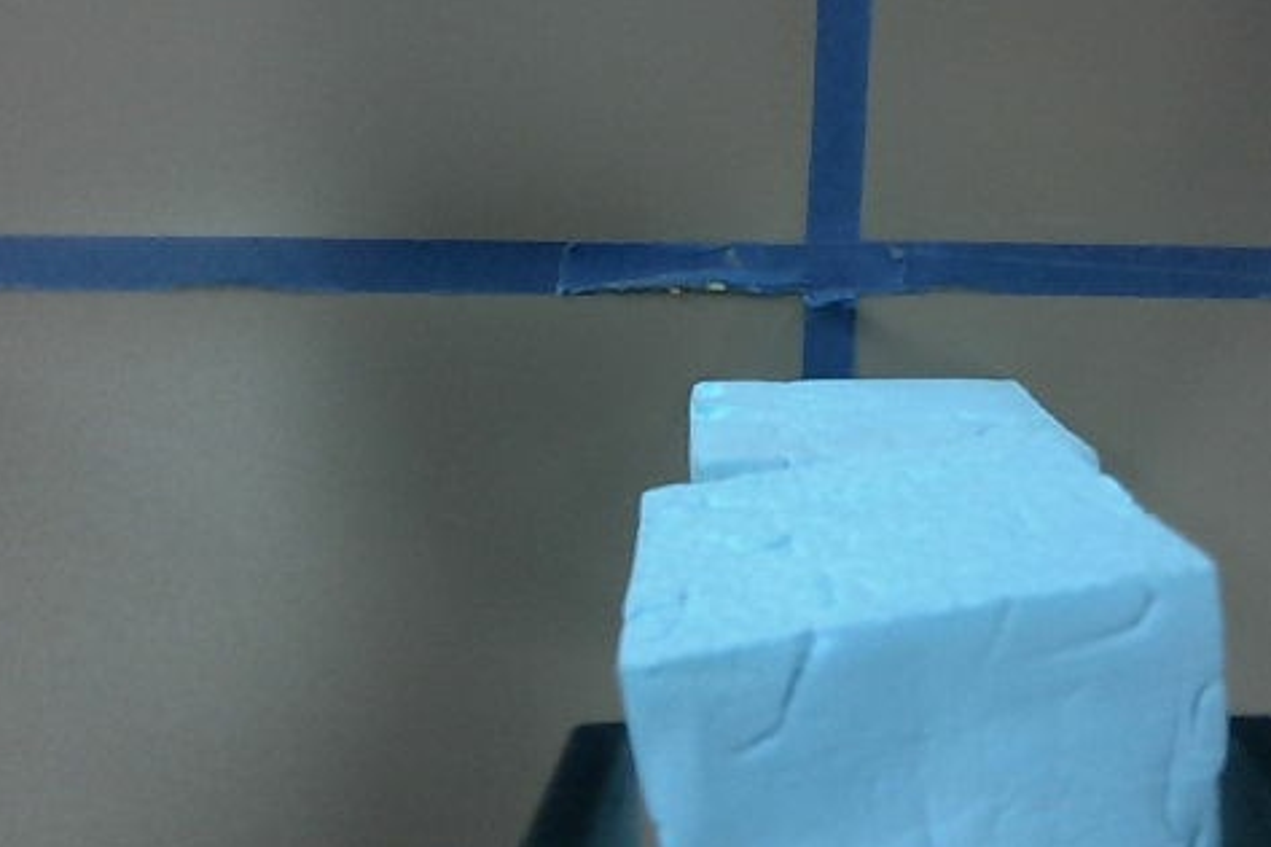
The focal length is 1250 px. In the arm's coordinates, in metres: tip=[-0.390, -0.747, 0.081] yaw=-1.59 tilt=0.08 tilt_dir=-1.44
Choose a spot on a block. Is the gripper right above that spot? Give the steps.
Block: pixel (920, 676)
Where the gripper would land: (920, 772)
Error right in the picture ≈ -0.003 m
Error up in the picture ≈ 0.024 m
Picture right, in the arm's axes = (cos(yaw), sin(yaw)) = (cos(-1.59), sin(-1.59)) = (-0.019, -1.000)
Picture up, in the arm's axes = (-sin(yaw), cos(yaw)) = (1.000, -0.019)
Move = error right · picture right + error up · picture up = -0.003 · (-0.019, -1.000) + 0.024 · (1.000, -0.019) = (0.024, 0.003) m
New position = tip + move = (-0.390, -0.747) + (0.024, 0.003) = (-0.366, -0.744) m
Length of the move = √(0.024² + 0.003²) = 0.024 m
Lined up (within 0.02 m)? 0.024 ≥ 0.02, so no
